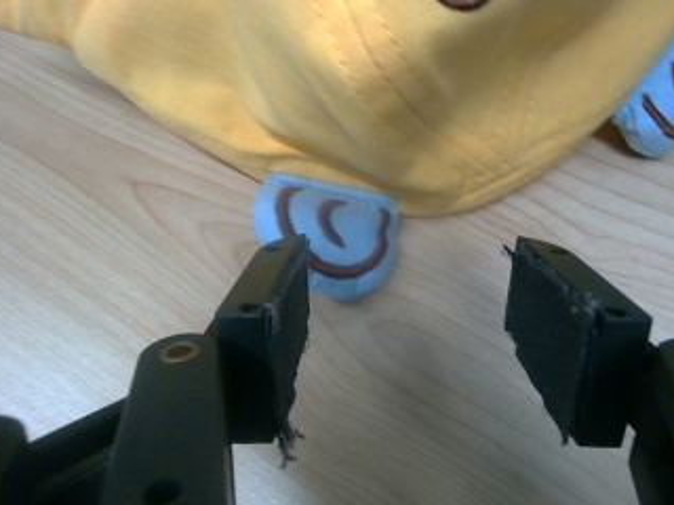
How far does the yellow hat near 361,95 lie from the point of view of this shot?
Somewhere near 106 millimetres.
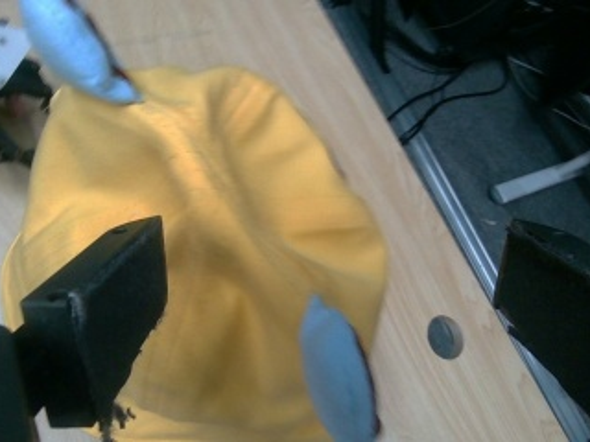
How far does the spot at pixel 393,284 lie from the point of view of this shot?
Somewhere near 468 millimetres.
